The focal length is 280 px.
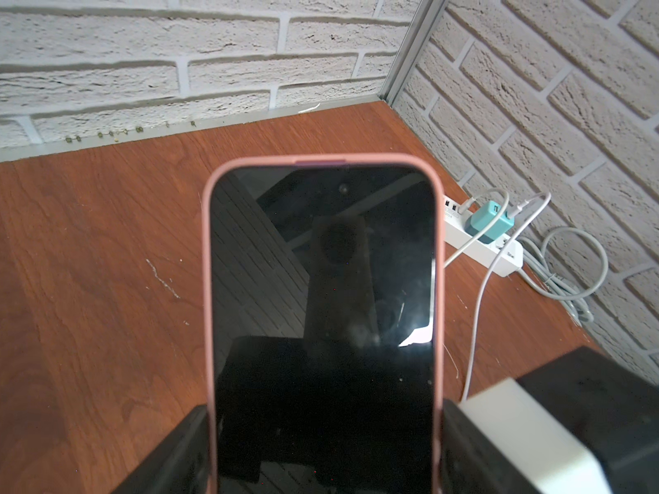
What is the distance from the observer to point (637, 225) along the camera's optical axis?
1.263ft

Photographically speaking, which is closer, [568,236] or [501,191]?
[568,236]

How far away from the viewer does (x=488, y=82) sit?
46.2 centimetres

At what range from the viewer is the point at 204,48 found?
0.34 meters

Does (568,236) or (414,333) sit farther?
(568,236)

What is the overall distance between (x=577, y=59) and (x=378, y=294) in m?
0.49

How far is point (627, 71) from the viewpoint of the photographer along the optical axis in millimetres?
347

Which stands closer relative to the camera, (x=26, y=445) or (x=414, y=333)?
(x=414, y=333)

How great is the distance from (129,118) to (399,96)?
19.30 inches

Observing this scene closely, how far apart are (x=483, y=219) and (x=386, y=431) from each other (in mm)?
357

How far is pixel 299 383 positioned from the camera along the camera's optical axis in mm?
80

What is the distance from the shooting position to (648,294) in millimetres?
400

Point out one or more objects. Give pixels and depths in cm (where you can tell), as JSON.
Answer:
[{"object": "table", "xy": [64, 256], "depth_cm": 25.4}, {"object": "phone", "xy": [323, 299]}]

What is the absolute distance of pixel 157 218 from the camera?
0.979 feet

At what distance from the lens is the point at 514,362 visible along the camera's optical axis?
0.35m

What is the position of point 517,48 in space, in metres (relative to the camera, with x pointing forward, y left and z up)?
(0.419, -0.277, 0.273)

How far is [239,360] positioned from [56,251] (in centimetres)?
28.9

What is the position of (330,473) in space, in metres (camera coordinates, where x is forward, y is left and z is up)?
(0.081, 0.000, -0.063)
